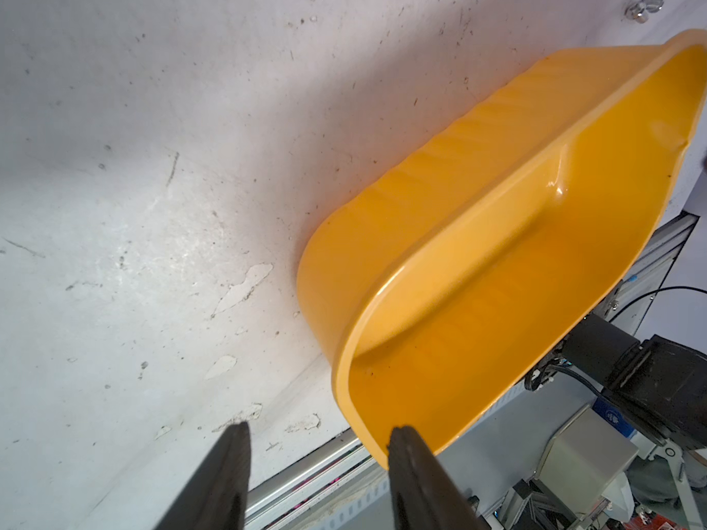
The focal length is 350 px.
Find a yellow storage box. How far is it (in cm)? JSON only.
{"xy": [454, 269], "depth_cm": 25.4}
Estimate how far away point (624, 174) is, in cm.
23.6
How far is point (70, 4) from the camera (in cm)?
9.9
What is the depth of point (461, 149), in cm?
16.1
